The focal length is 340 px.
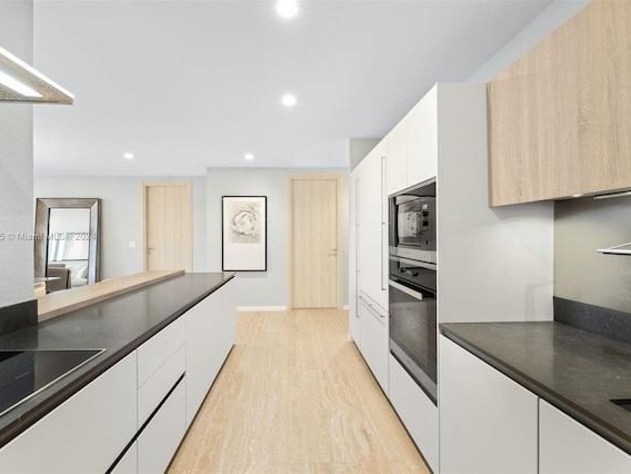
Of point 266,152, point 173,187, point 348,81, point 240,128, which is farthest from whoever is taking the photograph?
point 173,187

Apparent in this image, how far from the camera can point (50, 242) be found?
6.25 meters

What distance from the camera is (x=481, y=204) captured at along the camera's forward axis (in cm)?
166

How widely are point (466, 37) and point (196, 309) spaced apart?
7.74 ft

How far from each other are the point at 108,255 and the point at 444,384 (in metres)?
6.59

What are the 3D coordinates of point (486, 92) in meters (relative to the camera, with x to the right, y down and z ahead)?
(0.83, -0.70, 1.68)

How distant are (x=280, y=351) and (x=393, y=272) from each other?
192cm

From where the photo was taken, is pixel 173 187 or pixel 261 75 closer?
pixel 261 75

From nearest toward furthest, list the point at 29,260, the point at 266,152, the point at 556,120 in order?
the point at 556,120
the point at 29,260
the point at 266,152

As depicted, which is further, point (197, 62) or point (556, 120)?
point (197, 62)

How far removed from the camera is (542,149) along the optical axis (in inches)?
52.2

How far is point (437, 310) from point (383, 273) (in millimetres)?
906

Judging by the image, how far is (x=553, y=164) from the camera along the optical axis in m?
1.27

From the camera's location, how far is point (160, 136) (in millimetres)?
3976

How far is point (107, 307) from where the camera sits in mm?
1912

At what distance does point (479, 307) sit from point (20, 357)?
71.8 inches

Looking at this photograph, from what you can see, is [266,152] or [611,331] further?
[266,152]

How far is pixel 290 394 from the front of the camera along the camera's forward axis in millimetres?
2700

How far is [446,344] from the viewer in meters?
1.58

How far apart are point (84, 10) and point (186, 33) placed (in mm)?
489

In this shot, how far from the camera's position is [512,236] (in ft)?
5.44

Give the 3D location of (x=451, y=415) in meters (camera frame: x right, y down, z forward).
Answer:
(0.59, 0.78, 1.51)

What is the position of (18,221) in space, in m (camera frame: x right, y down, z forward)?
(-1.29, -0.07, 1.46)
